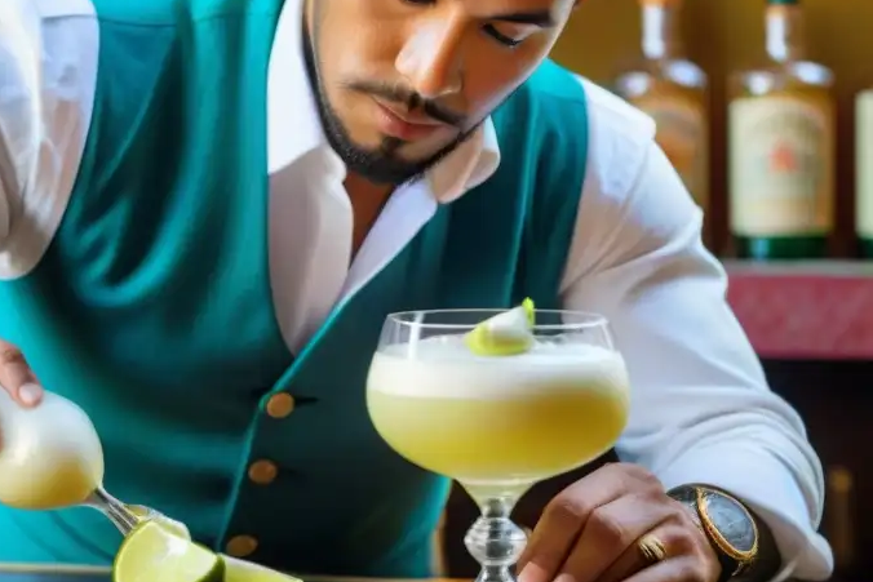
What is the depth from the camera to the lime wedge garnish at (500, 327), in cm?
129.0
